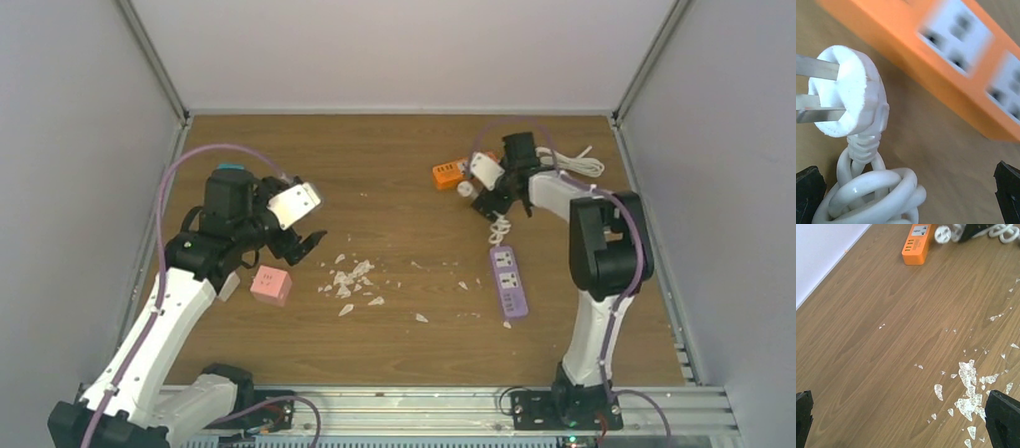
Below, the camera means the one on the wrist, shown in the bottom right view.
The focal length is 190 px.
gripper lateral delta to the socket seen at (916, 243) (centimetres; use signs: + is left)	-4.5
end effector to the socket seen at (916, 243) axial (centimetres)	40.5
